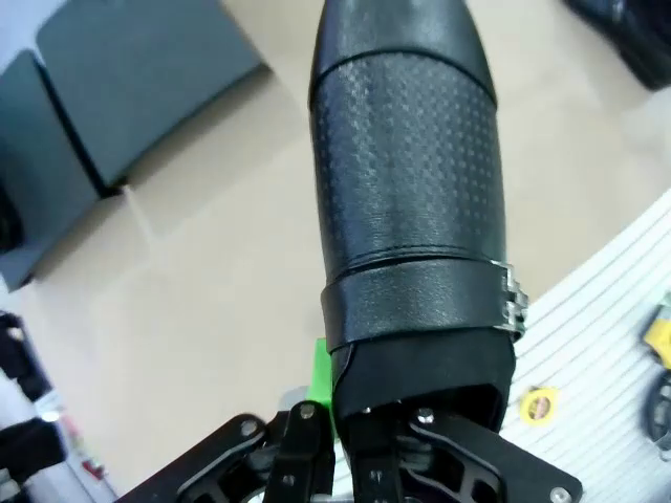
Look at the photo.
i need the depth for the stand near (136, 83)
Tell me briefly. The stand near (136, 83) sits about 33.0cm away.
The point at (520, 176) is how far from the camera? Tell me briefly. Somewhere near 37.2cm.
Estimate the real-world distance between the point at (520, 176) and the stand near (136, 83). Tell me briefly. Straight line: 41.9cm.
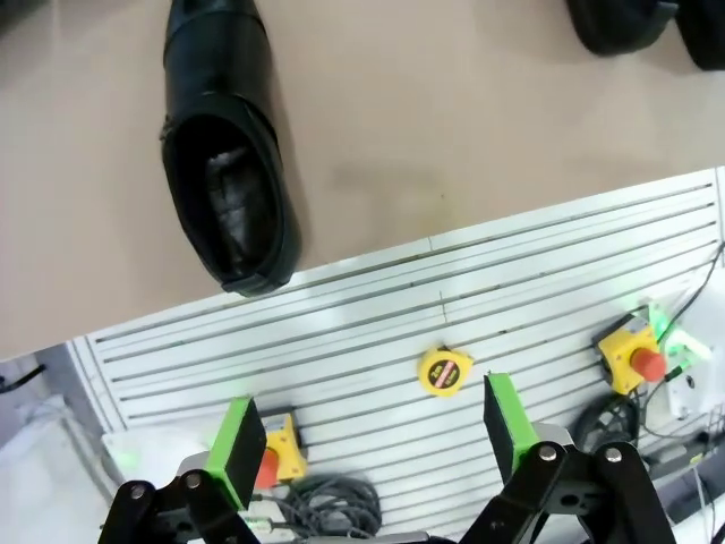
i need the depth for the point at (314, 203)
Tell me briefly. The point at (314, 203) sits about 32.2cm away.
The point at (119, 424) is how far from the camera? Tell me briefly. Somewhere near 51.3cm.
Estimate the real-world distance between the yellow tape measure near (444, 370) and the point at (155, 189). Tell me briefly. Straight line: 37.3cm.
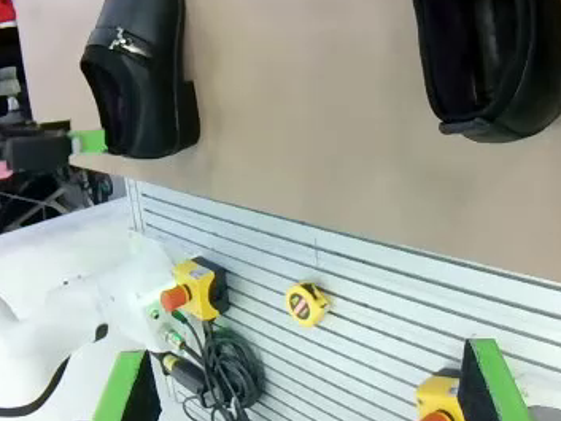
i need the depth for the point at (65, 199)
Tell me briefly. The point at (65, 199) sits about 358.5cm away.
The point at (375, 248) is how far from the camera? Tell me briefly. Somewhere near 67.0cm.
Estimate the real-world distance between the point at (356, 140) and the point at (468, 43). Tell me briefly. Straight line: 16.3cm.
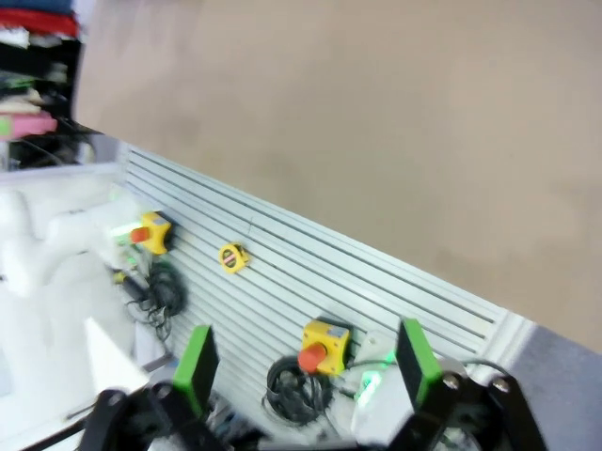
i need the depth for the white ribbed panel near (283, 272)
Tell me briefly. The white ribbed panel near (283, 272) sits about 64.6cm away.
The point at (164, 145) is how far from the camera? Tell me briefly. Somewhere near 56.0cm.
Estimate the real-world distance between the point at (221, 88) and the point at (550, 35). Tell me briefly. Straight line: 44.2cm.
